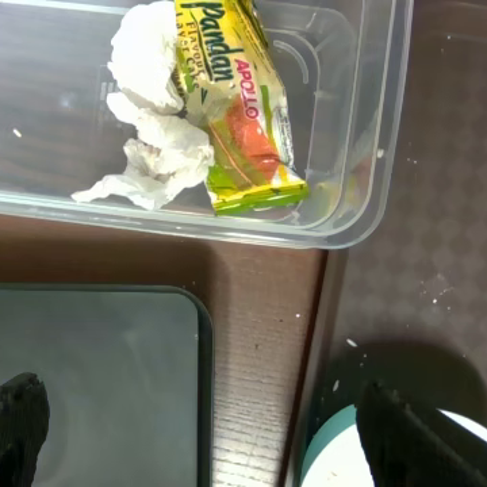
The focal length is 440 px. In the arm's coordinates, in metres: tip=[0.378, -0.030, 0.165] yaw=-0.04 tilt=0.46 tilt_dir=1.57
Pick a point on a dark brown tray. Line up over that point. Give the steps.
Dark brown tray: pixel (475, 298)
Going straight down, the gripper lands at: (204, 301)
Offset right in the picture ≈ 0.160 m
Offset up in the picture ≈ 0.003 m
Picture right, in the arm's axes = (cos(yaw), sin(yaw)) = (cos(-0.04), sin(-0.04)) = (0.999, -0.040)
Picture up, in the arm's axes = (-sin(yaw), cos(yaw)) = (0.040, 0.999)
Move = offset right * picture right + offset up * picture up = 0.160 * (0.999, -0.040) + 0.003 * (0.040, 0.999) = (0.160, -0.003) m
New position = tip + move = (0.378, -0.030) + (0.160, -0.003) = (0.538, -0.033) m
Distance to move = sqrt(0.160^2 + (-0.003)^2) = 0.160 m
Lined up before the move (within 0.02 m)? 0.160 >= 0.02, so no
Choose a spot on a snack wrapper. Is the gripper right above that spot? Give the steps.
Snack wrapper: pixel (226, 76)
Going straight down, the gripper lands at: (204, 301)
Offset right in the picture ≈ 0.011 m
Offset up in the picture ≈ 0.127 m
Picture right, in the arm's axes = (cos(yaw), sin(yaw)) = (cos(-0.04), sin(-0.04)) = (0.999, -0.040)
Picture up, in the arm's axes = (-sin(yaw), cos(yaw)) = (0.040, 0.999)
Move = offset right * picture right + offset up * picture up = 0.011 * (0.999, -0.040) + 0.127 * (0.040, 0.999) = (0.016, 0.126) m
New position = tip + move = (0.378, -0.030) + (0.016, 0.126) = (0.394, 0.096) m
Distance to move = sqrt(0.016^2 + 0.126^2) = 0.127 m
Lined up (within 0.02 m)? 0.127 >= 0.02, so no
